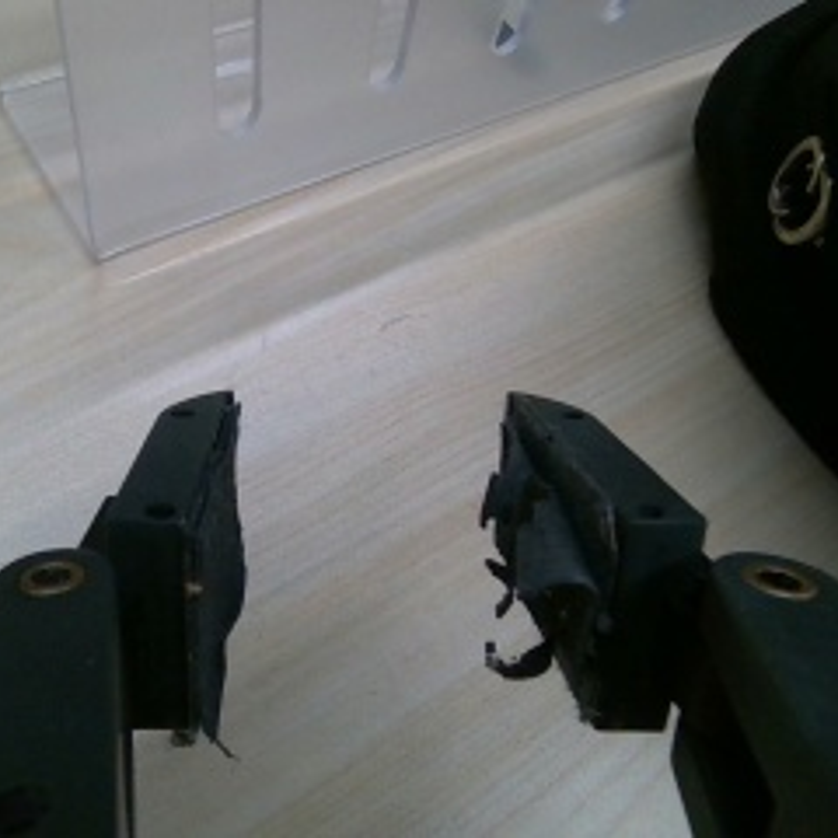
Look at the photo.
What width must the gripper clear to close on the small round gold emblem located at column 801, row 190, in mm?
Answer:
13 mm
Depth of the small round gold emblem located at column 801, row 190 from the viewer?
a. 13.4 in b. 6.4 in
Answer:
b. 6.4 in
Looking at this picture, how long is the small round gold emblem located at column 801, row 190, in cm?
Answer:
2.3 cm
